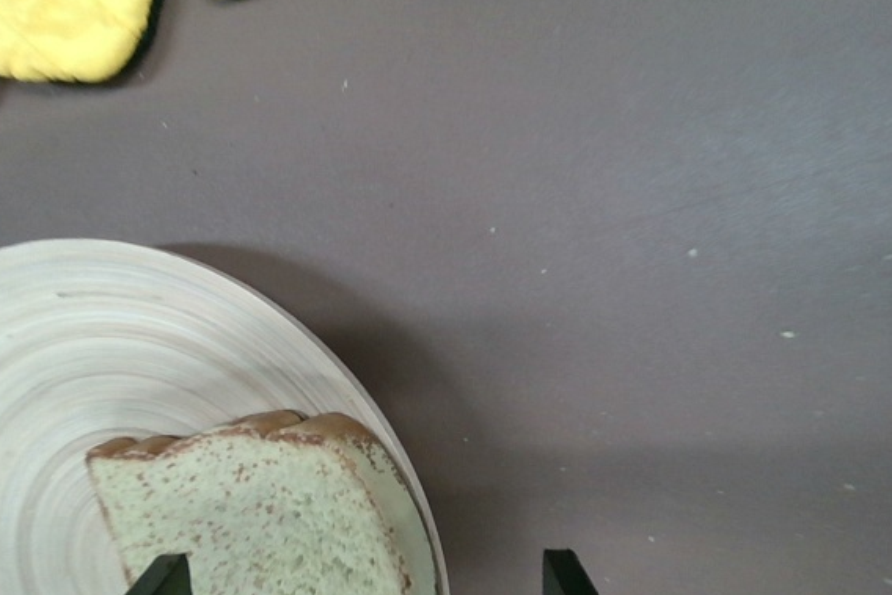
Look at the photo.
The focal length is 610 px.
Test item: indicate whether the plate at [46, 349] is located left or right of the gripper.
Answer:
left
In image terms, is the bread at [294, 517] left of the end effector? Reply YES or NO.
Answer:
YES
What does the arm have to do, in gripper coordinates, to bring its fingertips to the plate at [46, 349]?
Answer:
left by 13.8 cm, up by 4.7 cm, forward by 9.3 cm
